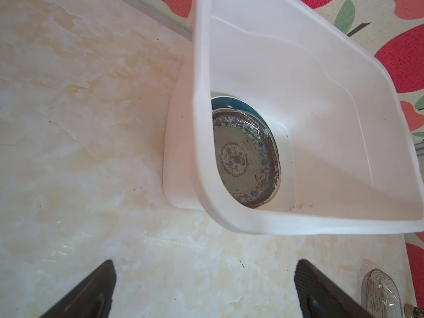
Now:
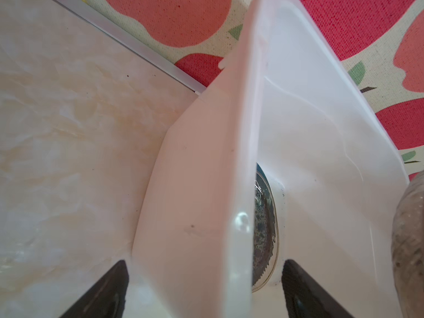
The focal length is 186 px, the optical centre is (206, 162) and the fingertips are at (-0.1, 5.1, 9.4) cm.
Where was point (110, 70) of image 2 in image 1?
[146, 36]
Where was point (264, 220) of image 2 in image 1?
[267, 155]
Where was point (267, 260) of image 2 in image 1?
[272, 185]
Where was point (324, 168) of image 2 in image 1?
[316, 97]
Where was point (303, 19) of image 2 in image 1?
out of view
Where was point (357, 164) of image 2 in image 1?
[344, 85]
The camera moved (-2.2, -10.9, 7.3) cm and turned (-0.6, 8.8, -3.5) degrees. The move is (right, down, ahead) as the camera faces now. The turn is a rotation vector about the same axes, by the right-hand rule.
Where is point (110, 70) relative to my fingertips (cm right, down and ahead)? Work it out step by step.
Same point in image 1: (146, 36)
Lens distortion: small, but non-square pixels can throw off triangulation
Depth by eye ≈ 22.7 cm
Right of the camera ≈ -11.7 cm
Down from the camera ≈ -10.4 cm
From the fingertips = (right, down, depth) - fingertips = (-11.7, -10.4, 22.7) - (-0.1, 5.1, 9.4) = (-11.6, -15.5, 13.3) cm
Would closing now pinch that exact spot? no
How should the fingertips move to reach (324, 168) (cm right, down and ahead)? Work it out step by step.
Same point in image 1: (316, 97)
Lens distortion: small, but non-square pixels can throw off triangulation
Depth by eye ≈ 28.6 cm
Right of the camera ≈ 18.3 cm
Down from the camera ≈ 0.9 cm
From the fingertips = (right, down, depth) - fingertips = (18.3, 0.9, 28.6) - (-0.1, 5.1, 9.4) = (18.4, -4.2, 19.2) cm
Would closing now pinch that exact spot? no
